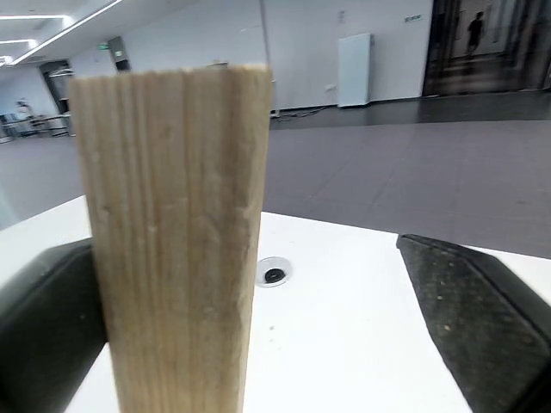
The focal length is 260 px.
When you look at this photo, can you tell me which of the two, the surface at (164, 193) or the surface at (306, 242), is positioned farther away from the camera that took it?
The surface at (306, 242).
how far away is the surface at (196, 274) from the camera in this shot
0.07 m.
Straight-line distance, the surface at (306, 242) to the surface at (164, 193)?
0.33 m.
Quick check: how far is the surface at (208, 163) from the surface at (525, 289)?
0.07 m.
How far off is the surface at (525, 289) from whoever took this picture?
0.05 m.
